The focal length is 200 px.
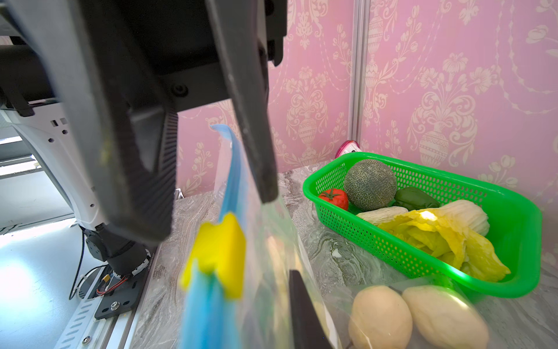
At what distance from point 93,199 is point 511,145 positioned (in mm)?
771

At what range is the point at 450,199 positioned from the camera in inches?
17.41

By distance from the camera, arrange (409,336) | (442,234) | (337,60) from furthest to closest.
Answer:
(337,60) → (442,234) → (409,336)

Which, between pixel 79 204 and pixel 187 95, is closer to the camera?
pixel 187 95

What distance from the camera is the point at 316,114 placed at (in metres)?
0.764

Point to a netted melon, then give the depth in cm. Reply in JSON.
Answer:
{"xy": [369, 184], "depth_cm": 44.2}

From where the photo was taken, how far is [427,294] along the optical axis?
0.270m

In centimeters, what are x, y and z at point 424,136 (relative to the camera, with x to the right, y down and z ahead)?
(40.7, -9.1, 54.9)

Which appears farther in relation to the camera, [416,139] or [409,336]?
[416,139]

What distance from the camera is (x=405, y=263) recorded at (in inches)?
13.16

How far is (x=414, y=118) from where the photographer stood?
1.853 feet

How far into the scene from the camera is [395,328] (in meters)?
0.248

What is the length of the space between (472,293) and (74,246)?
0.871 metres

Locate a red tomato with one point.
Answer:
[334, 197]

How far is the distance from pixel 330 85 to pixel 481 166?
49.0cm

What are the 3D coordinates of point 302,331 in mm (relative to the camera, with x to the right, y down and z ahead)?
(7, 46, 61)

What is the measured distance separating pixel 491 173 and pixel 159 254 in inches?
30.28

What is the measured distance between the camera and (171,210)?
6.3cm

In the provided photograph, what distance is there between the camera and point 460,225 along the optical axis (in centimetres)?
33.7
